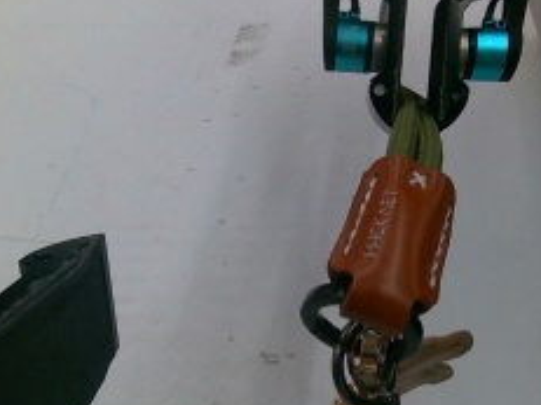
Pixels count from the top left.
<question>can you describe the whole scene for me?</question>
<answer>on the right, a stitched orange-brown leather sleeve with an olive green cord sits below a black and teal gripper, with a black ring and a shiny metal clasp at its lower end. something tan pokes out behind the clasp, and a dark angular object comes in from the lower left. the background is whitish with some scuffs.</answer>
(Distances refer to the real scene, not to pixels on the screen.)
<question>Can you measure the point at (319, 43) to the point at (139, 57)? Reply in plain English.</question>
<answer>About 13.2cm.</answer>
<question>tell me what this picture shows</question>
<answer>a gripper with teal parts is at the top of the view, with an orange-brown leather piece on a green cord and a dark ring just below it.</answer>
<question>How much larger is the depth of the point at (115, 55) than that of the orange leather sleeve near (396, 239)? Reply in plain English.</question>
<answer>Estimated 28.1cm.</answer>
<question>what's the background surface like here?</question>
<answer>a plain whitish surface with dark scuff marks</answer>
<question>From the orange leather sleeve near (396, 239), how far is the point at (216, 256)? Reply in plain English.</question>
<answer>About 17.4cm apart.</answer>
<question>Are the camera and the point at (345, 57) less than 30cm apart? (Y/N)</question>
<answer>Y</answer>
